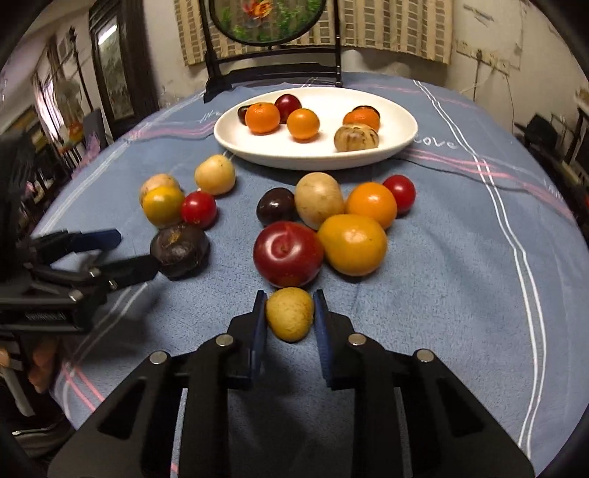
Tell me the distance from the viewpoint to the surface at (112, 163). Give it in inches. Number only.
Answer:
12.4
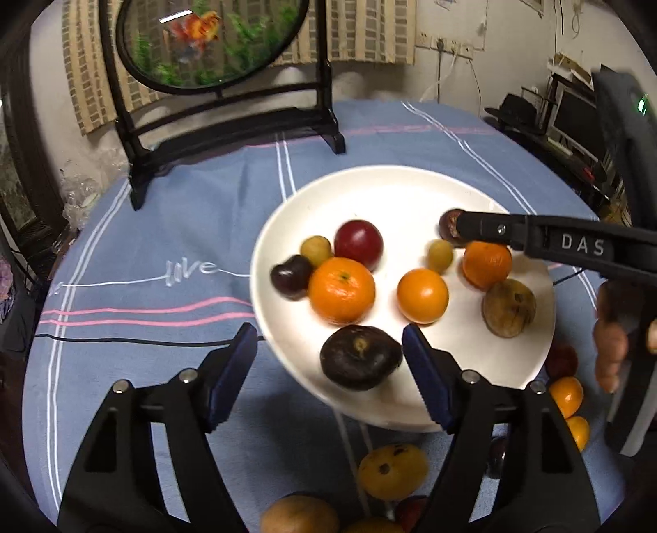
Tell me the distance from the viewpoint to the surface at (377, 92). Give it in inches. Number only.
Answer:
35.6
